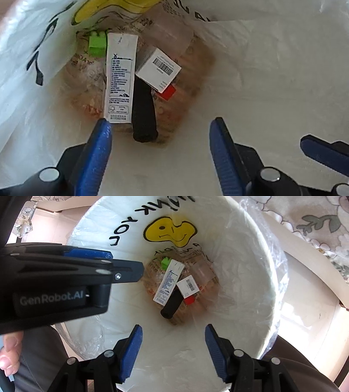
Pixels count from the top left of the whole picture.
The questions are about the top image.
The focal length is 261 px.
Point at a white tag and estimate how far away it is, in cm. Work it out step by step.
Position in the image: (120, 85)
Edge pixels: (118, 123), (122, 33)
Size in pixels = sqrt((122 - 118)^2 + (123 - 33)^2) = 90 px
Real size: about 11.7 cm
Depth = focal length * real size / size in pixels = 261 * 11.7 / 90 = 33.9 cm
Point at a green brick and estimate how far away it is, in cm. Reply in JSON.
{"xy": [98, 45], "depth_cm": 31.2}
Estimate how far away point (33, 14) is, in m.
0.087
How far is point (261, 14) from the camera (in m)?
0.191
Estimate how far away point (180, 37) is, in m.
0.340
